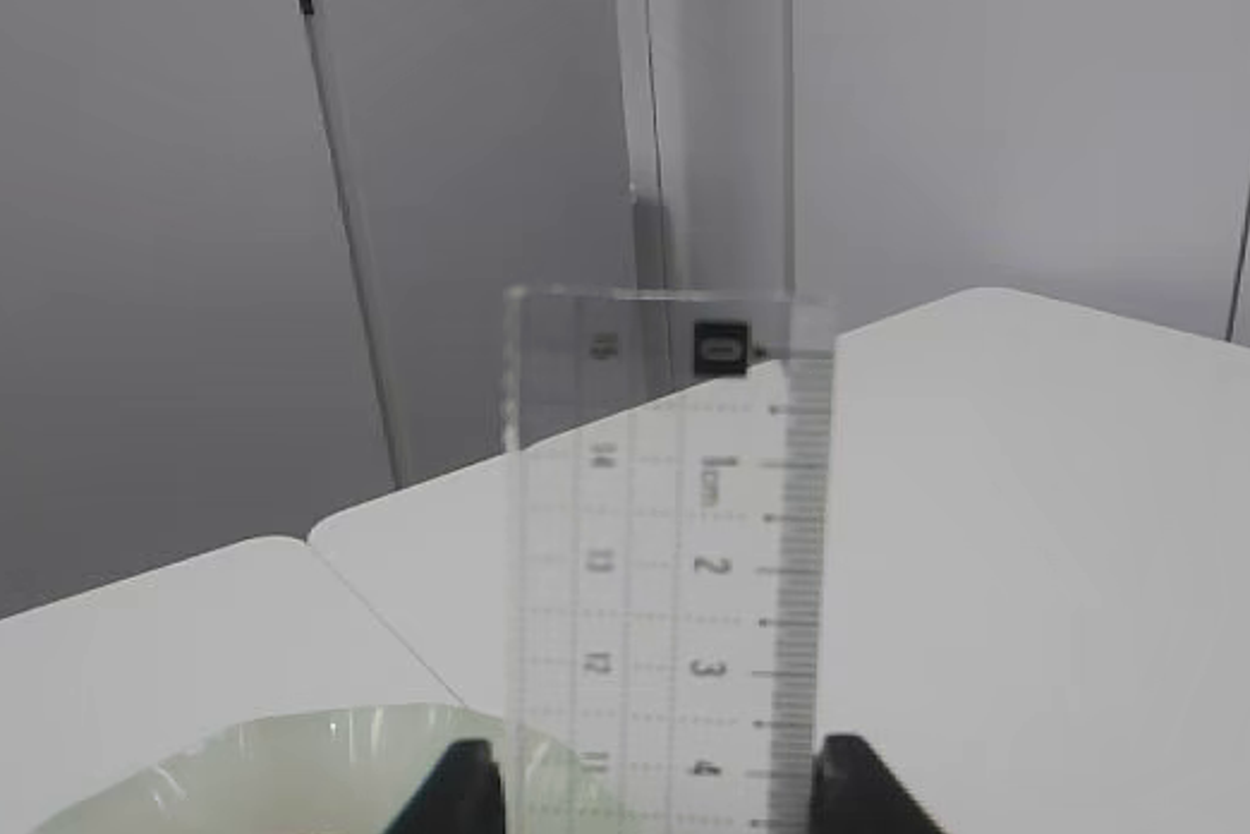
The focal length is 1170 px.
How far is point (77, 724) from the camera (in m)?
0.54
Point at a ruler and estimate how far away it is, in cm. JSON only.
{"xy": [669, 415], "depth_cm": 11.1}
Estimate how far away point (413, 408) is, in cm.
118.5
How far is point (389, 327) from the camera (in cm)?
113.9
